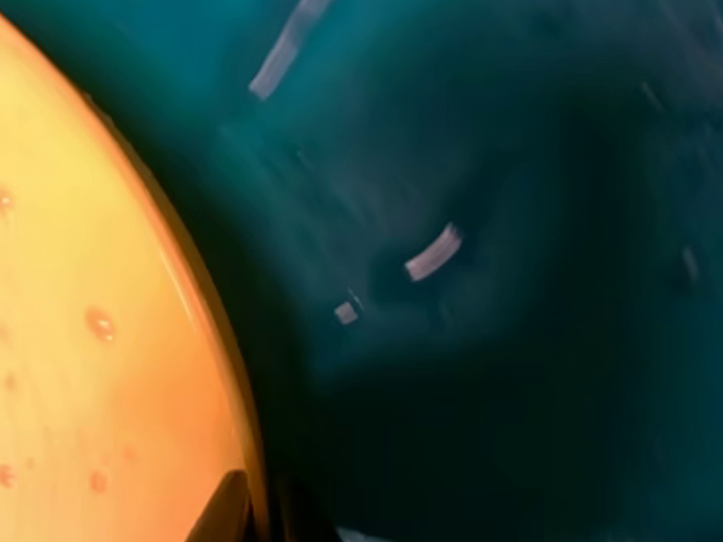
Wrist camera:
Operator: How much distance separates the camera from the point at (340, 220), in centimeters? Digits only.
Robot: 9.1
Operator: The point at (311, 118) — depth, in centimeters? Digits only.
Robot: 9.0
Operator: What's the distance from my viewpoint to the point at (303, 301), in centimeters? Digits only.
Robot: 9.5
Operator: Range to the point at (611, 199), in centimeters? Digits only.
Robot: 8.4
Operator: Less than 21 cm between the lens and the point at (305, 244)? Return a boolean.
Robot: True
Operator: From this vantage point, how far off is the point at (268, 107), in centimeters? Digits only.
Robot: 9.1
